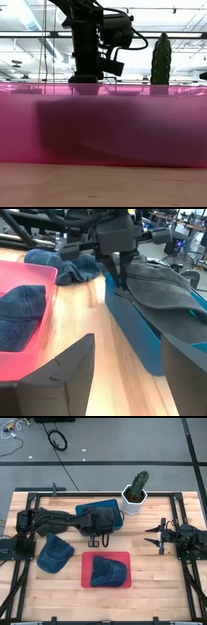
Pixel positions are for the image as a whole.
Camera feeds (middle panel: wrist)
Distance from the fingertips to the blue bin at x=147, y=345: 17.7 cm.
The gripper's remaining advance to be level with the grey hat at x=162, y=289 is 21.4 cm.
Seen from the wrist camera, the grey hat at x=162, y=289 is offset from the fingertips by 7.1 cm right.
